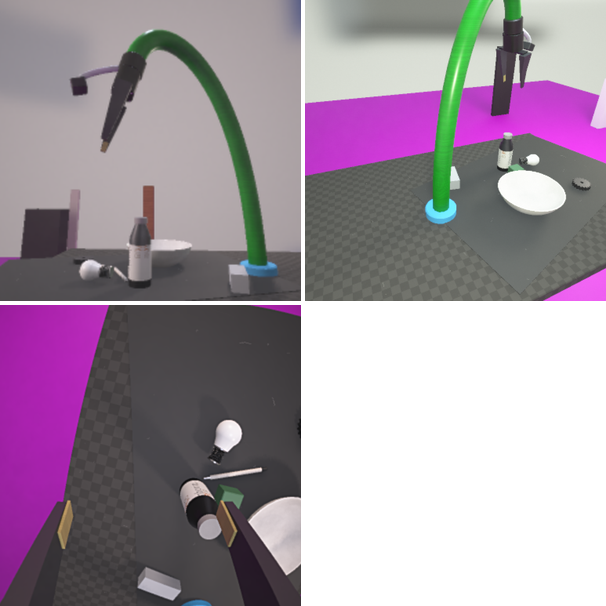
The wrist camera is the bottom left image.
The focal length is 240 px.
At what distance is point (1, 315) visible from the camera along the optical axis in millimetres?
1135

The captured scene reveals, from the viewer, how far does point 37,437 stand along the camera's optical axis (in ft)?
4.277

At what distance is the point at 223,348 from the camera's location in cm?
37.0

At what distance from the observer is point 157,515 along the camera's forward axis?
16.94 inches

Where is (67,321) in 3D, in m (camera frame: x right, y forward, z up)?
(-0.460, 1.166, 0.798)

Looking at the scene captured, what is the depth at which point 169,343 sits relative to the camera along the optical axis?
36.9cm

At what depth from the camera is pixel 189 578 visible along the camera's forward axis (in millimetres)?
462

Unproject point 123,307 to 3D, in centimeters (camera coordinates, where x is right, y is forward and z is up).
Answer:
(-4.1, 35.7, 26.1)

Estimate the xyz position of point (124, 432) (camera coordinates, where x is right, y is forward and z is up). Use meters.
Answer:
(-0.043, 0.402, 0.039)

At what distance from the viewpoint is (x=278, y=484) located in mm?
419

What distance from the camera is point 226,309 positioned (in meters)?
0.355

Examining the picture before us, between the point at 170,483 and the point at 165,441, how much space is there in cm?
7.6

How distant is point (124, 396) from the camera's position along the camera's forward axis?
38.9 centimetres
